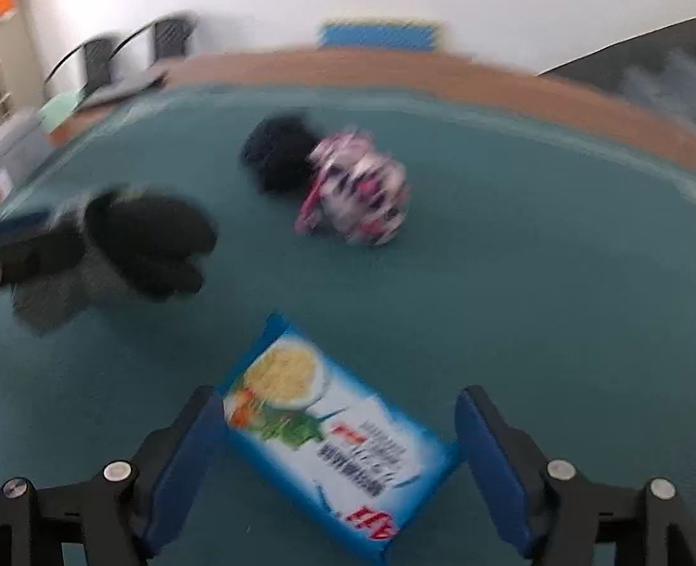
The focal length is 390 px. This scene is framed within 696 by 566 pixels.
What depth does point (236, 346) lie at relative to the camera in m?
0.169

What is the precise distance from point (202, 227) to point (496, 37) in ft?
6.157

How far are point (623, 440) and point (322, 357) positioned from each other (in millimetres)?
135

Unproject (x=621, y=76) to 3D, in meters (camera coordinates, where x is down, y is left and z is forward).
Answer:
(-0.999, -1.324, 1.326)

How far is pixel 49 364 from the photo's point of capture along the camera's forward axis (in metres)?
0.161

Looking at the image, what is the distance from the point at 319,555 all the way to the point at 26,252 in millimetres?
147

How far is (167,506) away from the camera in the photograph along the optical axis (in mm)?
66

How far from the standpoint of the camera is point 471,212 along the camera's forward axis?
0.752ft

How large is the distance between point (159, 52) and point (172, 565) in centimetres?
228.9

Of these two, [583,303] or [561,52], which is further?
[561,52]

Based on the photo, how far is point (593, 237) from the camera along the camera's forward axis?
8.39 inches

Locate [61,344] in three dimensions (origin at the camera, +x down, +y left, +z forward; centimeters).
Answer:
(3.4, 15.8, 17.0)

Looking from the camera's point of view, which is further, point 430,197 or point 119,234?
point 430,197

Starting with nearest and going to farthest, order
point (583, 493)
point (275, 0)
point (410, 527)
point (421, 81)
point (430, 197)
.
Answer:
1. point (583, 493)
2. point (410, 527)
3. point (430, 197)
4. point (421, 81)
5. point (275, 0)

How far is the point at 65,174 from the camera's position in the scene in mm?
310

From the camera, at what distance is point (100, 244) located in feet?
0.398

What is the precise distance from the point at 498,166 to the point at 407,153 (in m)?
0.070

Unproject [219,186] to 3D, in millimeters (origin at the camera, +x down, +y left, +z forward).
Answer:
(-69, 91, 261)

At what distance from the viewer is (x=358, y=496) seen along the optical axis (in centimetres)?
10.3

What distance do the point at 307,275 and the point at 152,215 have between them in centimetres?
9.2

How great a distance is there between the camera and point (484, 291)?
0.610ft

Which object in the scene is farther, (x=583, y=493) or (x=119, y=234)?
(x=119, y=234)

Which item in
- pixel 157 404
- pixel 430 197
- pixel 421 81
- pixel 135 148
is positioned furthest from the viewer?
pixel 421 81
